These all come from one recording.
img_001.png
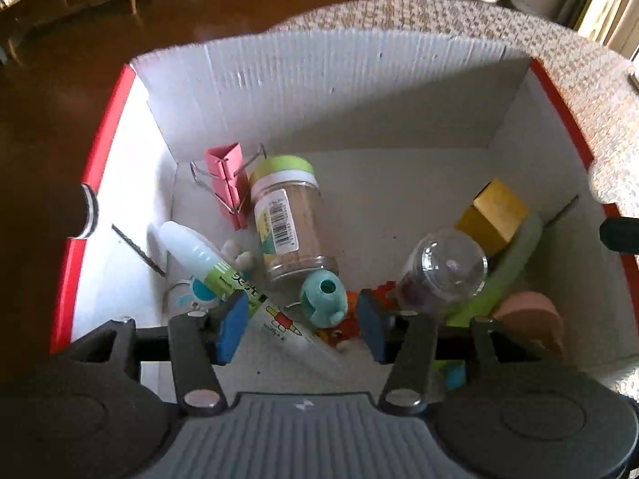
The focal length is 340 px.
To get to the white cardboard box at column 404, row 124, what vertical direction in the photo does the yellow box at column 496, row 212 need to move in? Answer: Up
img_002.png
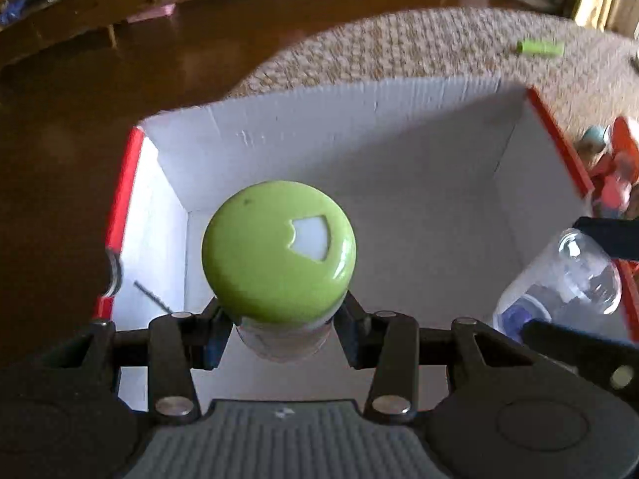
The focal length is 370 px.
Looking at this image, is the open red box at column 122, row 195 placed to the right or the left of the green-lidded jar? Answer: Left
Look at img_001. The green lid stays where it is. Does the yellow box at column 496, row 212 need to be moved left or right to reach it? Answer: Left
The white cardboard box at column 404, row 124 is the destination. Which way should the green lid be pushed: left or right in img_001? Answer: Right
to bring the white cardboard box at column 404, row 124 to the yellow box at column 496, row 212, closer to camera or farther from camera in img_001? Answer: Closer
